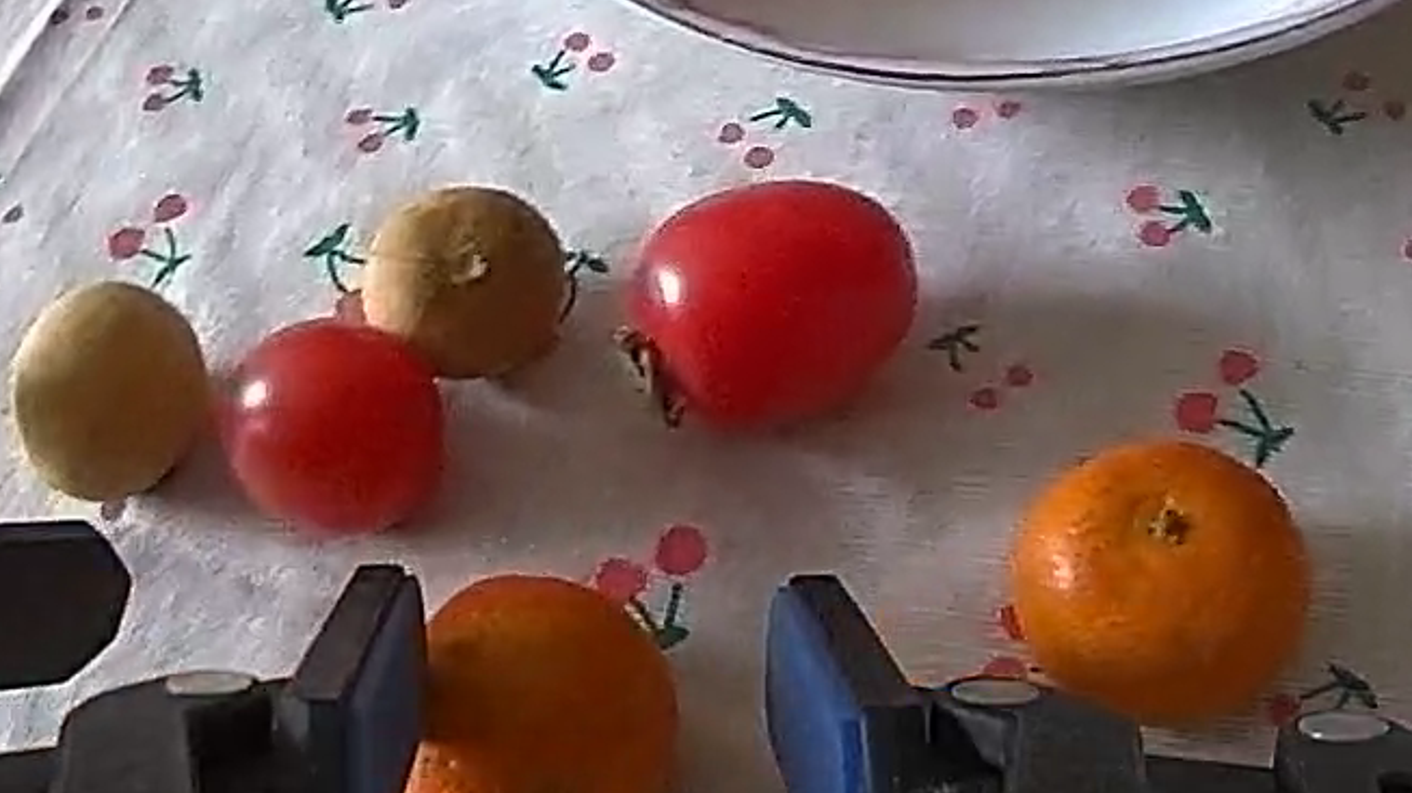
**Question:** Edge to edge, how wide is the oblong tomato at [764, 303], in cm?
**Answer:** Around 3.5 cm.

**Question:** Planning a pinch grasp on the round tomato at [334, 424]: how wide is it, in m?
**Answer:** Around 0.029 m.

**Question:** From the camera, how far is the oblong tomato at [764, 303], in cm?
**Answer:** Around 19.0 cm.

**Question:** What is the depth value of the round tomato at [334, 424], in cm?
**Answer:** Around 19.4 cm.

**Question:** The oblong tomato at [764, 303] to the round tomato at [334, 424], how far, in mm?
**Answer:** Around 54 mm.

